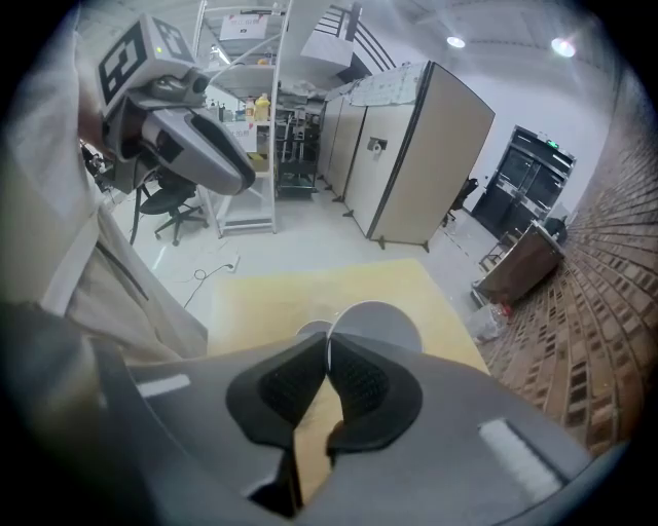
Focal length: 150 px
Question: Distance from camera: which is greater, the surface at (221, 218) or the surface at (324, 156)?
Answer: surface at (324, 156)

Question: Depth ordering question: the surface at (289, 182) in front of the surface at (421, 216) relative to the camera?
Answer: no

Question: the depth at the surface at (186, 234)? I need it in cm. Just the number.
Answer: 133

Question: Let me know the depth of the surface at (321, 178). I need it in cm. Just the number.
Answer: 304

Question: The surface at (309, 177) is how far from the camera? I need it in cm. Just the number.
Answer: 229

